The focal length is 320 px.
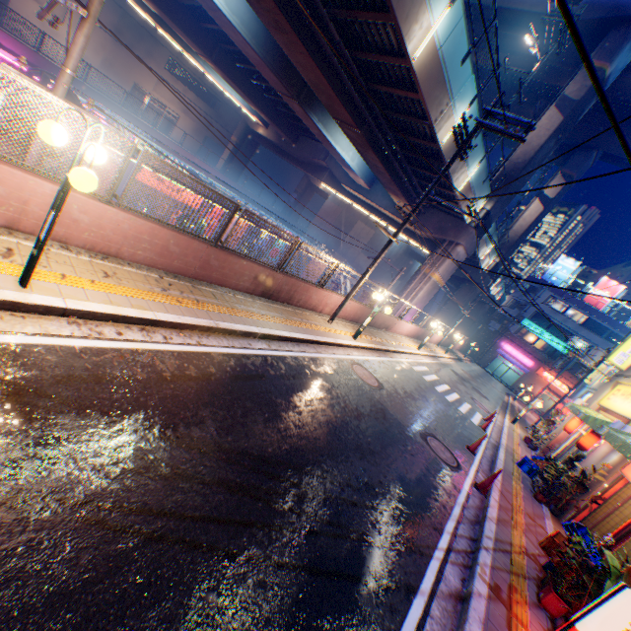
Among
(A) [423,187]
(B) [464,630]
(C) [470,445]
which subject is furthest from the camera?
(A) [423,187]

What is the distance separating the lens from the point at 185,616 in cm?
268

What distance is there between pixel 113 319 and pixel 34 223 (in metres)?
2.18

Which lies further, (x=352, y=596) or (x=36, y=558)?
(x=352, y=596)

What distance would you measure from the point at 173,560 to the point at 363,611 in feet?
7.71

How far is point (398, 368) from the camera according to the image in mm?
14984

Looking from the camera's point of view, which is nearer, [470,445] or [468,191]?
[470,445]

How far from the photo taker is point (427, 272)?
25094 millimetres

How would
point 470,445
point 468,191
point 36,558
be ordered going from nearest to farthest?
point 36,558, point 470,445, point 468,191

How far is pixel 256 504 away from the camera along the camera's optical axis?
402cm

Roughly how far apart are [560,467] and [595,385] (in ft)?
94.0

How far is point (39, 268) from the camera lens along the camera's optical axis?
4867 millimetres

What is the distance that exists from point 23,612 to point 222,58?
3202 cm

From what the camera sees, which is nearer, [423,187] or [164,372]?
[164,372]

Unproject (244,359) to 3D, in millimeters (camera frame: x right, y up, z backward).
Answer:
(-1546, -949, -6824)

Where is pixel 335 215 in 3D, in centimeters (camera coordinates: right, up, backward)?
(270, 1337, -4216)

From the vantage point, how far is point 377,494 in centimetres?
574

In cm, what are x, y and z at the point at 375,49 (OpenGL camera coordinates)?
(230, 1026, -1218)

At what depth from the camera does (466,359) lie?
1674 inches

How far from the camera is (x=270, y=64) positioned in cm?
1664

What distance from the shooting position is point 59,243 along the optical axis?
18.7 feet

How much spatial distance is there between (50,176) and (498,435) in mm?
19375

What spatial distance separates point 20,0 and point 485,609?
2062 inches
